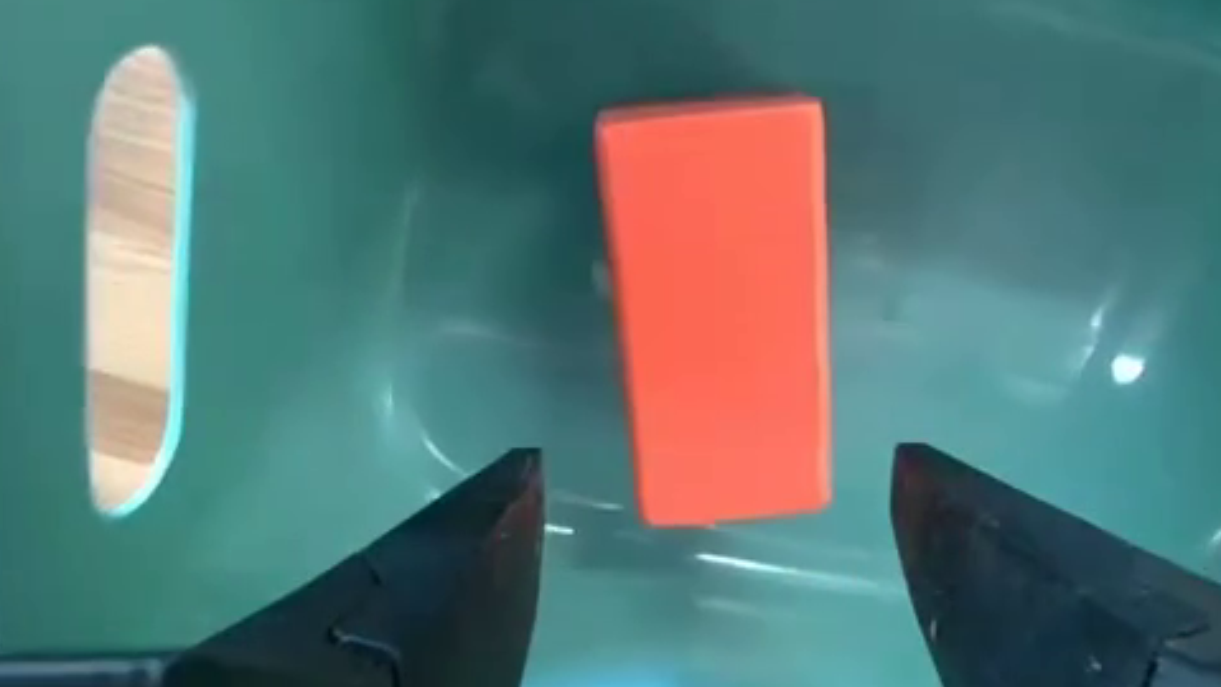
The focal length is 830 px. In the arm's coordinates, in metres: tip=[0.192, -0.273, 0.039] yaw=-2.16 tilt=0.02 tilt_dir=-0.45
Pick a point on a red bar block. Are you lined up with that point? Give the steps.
Red bar block: pixel (710, 314)
Spot straight below the gripper: (719, 434)
Offset right in the image ≈ -0.001 m
Offset up in the image ≈ 0.018 m
Image right, in the arm's axes = (cos(yaw), sin(yaw)) = (cos(-2.16), sin(-2.16)) = (-0.556, -0.831)
Image up, in the arm's axes = (-sin(yaw), cos(yaw)) = (0.831, -0.556)
Move = offset right × image right + offset up × image up = -0.001 × (-0.556, -0.831) + 0.018 × (0.831, -0.556) = (0.016, -0.009) m
Target = tip + move = (0.192, -0.273) + (0.016, -0.009) = (0.208, -0.282) m
Length of the move = √(0.016² + (-0.009)²) = 0.018 m
Lined up (within 0.02 m)? 0.018 < 0.02, so yes
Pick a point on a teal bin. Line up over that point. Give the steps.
Teal bin: pixel (21, 260)
Spot straight below the gripper: (719, 434)
Offset right in the image ≈ -0.060 m
Offset up in the image ≈ 0.038 m
Image right, in the arm's axes = (cos(yaw), sin(yaw)) = (cos(-2.16), sin(-2.16)) = (-0.556, -0.831)
Image up, in the arm's axes = (-sin(yaw), cos(yaw)) = (0.831, -0.556)
Move = offset right × image right + offset up × image up = -0.060 × (-0.556, -0.831) + 0.038 × (0.831, -0.556) = (0.065, 0.029) m
Target = tip + move = (0.192, -0.273) + (0.065, 0.029) = (0.257, -0.244) m
Length of the move = √(0.065² + 0.029²) = 0.071 m
Lined up before the move (within 0.02 m)? 0.071 ≥ 0.02, so no
